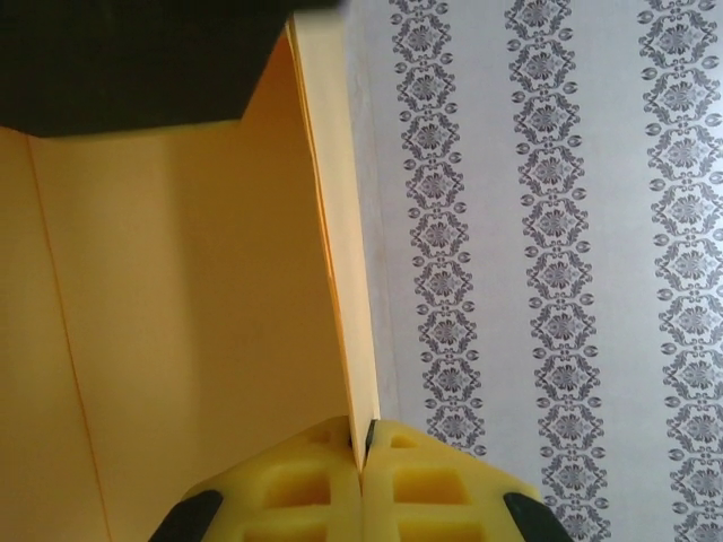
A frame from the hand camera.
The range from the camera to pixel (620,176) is 48.5 cm.
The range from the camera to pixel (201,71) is 6.1 cm.
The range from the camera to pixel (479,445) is 54.3 cm.
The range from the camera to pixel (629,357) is 49.3 cm.
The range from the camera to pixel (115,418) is 15.6 cm.
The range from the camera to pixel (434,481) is 7.0 cm.
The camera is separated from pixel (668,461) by 48.8 cm.
